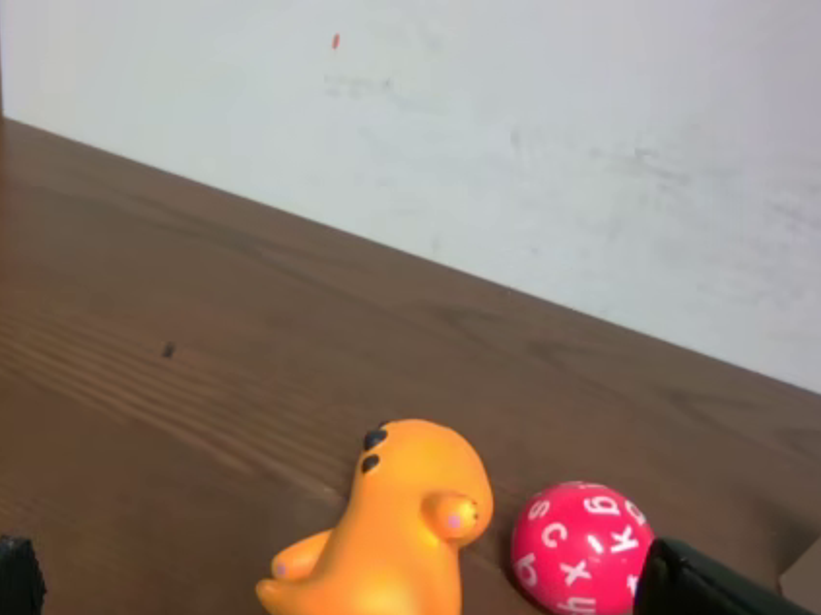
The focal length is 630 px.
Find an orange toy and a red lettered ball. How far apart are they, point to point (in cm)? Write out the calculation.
Orange toy: pixel (360, 592), depth ≈ 22.1 cm
Red lettered ball: pixel (585, 536), depth ≈ 28.2 cm
Offset across the image ≈ 10.4 cm
Depth offset = 28.2 - 22.1 = 6.1 cm
Straight-line distance = √(offset across the image² + depth offset²) = √(10.4² + 6.1²) = 12.1 cm
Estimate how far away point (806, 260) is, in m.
0.519
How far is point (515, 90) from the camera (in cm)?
52.3
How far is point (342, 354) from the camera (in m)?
0.452
